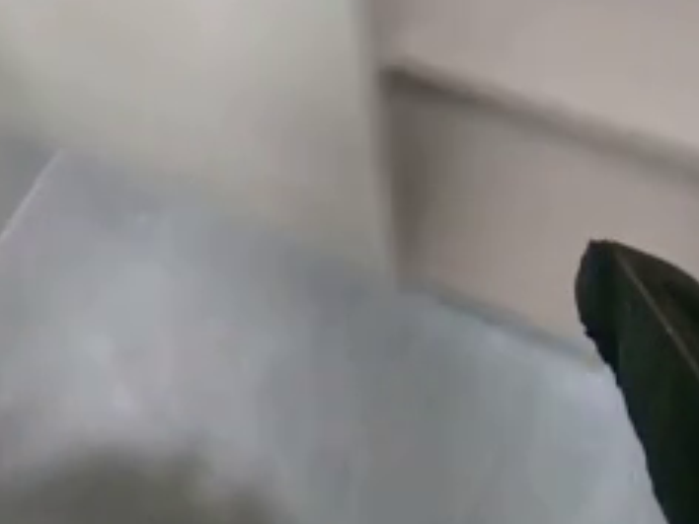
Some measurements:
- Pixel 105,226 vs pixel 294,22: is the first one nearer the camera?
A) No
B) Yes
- A)
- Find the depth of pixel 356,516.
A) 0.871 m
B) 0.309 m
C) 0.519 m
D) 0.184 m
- A)
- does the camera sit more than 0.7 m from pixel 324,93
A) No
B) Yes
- A)
